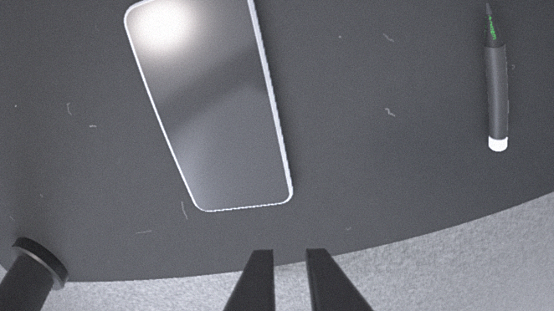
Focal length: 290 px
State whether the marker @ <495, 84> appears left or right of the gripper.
Right, no doubt.
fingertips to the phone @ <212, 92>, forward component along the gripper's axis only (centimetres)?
8.7 cm from the fingertips.
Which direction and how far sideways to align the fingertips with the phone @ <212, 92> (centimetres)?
Something like 3.5 cm left.
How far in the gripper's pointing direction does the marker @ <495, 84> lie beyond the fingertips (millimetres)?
Roughly 71 mm ahead of the tips.
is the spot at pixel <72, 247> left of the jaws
Yes.
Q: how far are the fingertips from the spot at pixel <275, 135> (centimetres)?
I estimate 8.4 cm.
